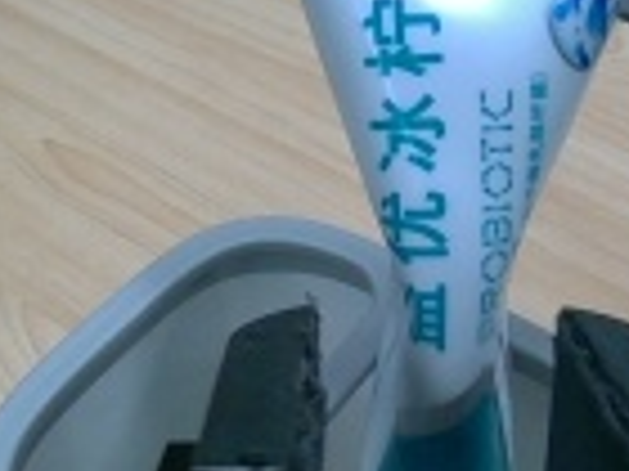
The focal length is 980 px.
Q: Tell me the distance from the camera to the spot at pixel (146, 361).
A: about 16.4 centimetres
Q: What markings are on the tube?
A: It has large teal Chinese characters and the English word "PROBIOTIC" printed along it.
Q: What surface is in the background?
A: It is a light brown surface with a wood-grain look.
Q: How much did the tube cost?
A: Can't tell from the photo.
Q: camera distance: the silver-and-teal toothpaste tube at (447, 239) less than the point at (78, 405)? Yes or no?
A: yes
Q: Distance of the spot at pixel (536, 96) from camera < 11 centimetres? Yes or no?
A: yes
